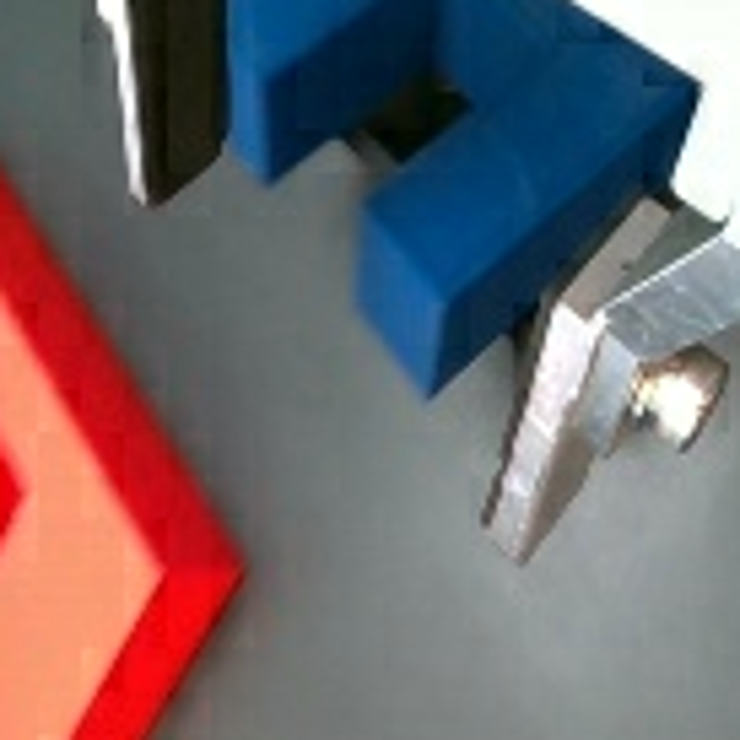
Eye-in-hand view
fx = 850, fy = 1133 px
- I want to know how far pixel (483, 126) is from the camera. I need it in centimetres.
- 22.1 centimetres
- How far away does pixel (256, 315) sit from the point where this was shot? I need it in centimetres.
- 33.1 centimetres
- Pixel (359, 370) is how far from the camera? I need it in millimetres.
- 310 millimetres
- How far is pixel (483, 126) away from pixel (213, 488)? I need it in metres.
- 0.165 metres
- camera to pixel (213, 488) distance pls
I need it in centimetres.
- 33.3 centimetres
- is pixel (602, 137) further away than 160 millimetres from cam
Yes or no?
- Yes
